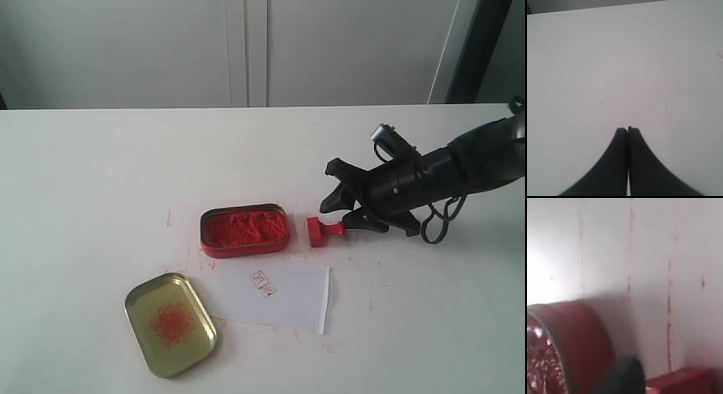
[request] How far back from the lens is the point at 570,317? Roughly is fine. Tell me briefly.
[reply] Roughly 190 millimetres from the viewpoint.
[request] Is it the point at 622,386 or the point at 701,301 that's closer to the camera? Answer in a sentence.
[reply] The nearer one is the point at 622,386.
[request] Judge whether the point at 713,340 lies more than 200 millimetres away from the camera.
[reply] No.
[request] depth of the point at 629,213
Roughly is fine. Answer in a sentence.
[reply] The depth is 167 millimetres.
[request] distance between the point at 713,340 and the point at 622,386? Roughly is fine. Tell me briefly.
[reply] Roughly 39 millimetres.
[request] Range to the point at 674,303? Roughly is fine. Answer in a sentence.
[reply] That's 157 millimetres.
